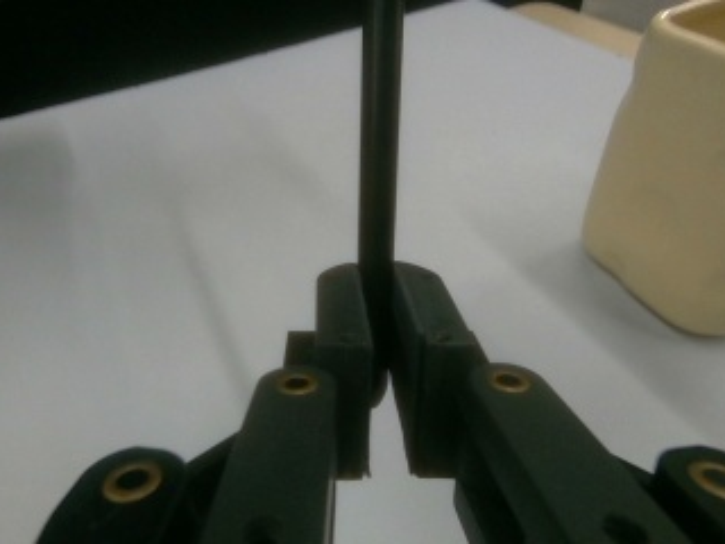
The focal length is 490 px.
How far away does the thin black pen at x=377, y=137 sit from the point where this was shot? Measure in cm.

Its depth is about 7.9 centimeters.

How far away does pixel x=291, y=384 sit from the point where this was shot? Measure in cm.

Its depth is about 6.6 centimeters.

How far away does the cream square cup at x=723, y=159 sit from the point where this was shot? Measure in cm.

Its depth is about 17.1 centimeters.

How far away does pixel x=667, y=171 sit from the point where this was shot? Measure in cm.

Its depth is about 19.1 centimeters.

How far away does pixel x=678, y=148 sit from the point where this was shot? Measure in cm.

Its depth is about 18.5 centimeters.

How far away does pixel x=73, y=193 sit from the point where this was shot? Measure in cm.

Its depth is about 31.9 centimeters.

